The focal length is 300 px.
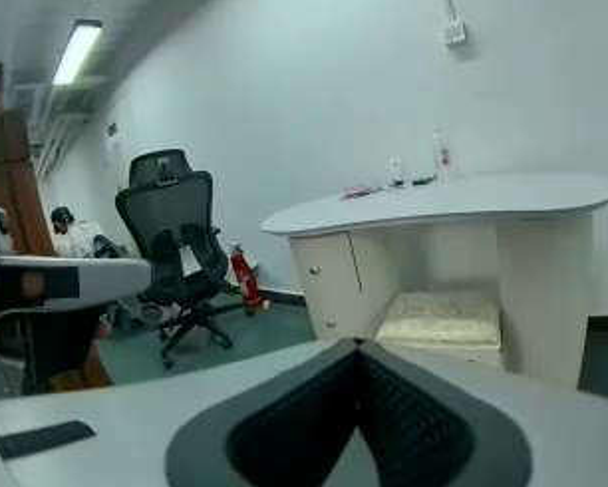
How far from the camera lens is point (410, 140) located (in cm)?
111.4

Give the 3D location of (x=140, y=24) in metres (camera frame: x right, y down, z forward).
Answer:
(-1.536, -1.845, 2.131)

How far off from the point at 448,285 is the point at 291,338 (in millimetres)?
879

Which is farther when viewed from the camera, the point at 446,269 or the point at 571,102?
the point at 446,269

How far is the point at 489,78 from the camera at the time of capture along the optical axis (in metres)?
0.835

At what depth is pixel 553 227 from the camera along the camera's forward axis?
1.844 ft

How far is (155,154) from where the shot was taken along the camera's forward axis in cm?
138.0

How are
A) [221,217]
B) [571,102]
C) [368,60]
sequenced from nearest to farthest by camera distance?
[571,102], [368,60], [221,217]

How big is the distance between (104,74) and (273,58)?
2.659 meters

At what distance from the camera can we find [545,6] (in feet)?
2.005

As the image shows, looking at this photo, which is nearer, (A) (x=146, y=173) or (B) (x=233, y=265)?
(A) (x=146, y=173)

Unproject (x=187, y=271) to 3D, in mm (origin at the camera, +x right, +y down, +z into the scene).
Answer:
(-601, 150, 1554)

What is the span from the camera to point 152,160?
1.374 m

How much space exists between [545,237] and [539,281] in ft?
0.406

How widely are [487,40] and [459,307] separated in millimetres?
933

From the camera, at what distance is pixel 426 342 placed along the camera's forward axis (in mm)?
741

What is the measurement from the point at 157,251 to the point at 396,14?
1.570m

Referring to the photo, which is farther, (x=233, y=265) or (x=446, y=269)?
(x=233, y=265)

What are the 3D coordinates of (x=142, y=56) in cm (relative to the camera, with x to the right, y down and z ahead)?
(-148.2, -156.0, 222.1)

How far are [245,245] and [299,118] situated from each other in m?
0.960

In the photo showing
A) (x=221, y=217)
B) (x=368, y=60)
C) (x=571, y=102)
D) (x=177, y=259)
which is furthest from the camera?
(x=221, y=217)

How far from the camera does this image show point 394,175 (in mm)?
1181

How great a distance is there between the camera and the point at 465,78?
0.889 m
